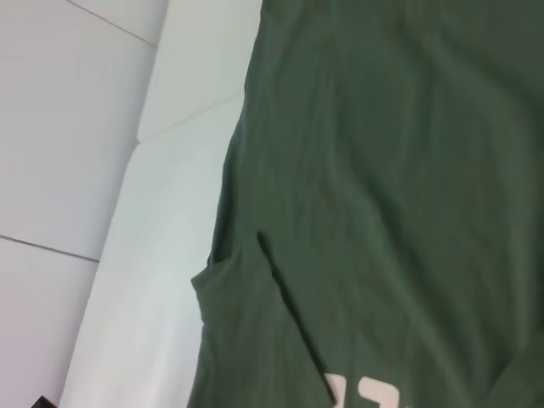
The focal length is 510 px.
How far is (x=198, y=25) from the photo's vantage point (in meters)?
0.78

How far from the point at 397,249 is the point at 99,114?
0.68 m

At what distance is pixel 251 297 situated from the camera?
0.45m

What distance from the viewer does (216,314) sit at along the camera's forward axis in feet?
1.56

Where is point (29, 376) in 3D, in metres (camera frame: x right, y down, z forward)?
(-0.375, 0.258, 0.786)

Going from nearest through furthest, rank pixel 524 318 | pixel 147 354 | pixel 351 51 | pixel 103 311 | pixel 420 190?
pixel 524 318
pixel 420 190
pixel 351 51
pixel 147 354
pixel 103 311

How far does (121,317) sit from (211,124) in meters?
0.28

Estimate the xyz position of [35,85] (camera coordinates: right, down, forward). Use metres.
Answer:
(-0.379, -0.189, 0.815)

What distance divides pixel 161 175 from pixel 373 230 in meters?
0.44

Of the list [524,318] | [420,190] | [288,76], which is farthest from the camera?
[288,76]

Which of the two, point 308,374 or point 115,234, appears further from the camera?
point 115,234

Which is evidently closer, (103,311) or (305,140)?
(305,140)

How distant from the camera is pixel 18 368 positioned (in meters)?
0.78

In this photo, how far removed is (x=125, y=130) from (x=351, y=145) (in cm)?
59.7

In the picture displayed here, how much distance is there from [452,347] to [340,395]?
0.298 feet

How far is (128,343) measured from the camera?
649 mm

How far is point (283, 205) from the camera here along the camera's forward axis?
452 millimetres

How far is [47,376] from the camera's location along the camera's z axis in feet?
2.62

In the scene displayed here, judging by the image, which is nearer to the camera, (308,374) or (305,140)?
(308,374)

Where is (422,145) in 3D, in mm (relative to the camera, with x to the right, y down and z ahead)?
(97, -40, 345)

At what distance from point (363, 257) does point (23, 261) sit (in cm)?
62.4

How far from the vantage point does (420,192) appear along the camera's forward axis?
335 mm

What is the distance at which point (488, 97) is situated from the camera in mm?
314
